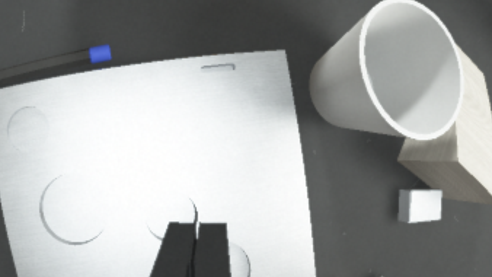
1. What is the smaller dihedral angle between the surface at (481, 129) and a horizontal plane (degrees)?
26
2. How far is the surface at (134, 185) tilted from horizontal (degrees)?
0
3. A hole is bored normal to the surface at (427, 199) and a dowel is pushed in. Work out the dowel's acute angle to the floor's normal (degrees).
2
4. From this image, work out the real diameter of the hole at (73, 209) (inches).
2
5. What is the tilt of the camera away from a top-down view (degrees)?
17
